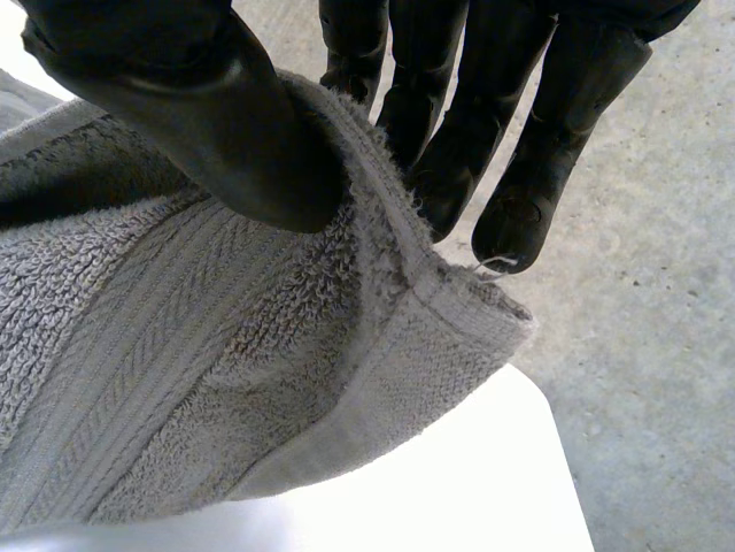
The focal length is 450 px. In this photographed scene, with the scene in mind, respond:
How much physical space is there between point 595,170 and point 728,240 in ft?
0.650

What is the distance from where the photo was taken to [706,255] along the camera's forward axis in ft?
2.011

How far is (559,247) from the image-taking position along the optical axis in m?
0.655

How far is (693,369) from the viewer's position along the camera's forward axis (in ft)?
2.134

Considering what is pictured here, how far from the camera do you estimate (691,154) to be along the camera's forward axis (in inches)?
23.23

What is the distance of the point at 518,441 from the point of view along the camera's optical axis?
0.509m

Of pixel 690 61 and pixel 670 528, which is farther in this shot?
pixel 670 528

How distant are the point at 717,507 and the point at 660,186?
0.502 meters

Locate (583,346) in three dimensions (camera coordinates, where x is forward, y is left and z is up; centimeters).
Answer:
(68.0, -33.3, -11.2)

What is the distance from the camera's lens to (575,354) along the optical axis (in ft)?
2.249

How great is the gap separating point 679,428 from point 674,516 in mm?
156

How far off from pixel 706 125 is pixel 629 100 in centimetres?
10.0

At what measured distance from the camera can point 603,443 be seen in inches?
27.82

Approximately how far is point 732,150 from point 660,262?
16.4cm

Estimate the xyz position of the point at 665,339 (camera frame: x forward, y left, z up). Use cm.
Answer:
(65.0, -43.8, -9.8)

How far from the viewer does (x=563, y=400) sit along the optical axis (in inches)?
27.79

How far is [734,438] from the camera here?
0.659m

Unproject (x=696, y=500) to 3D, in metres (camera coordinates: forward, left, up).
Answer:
(0.693, -0.514, -0.353)

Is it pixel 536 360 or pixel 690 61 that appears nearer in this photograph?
pixel 690 61

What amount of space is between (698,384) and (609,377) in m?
0.120
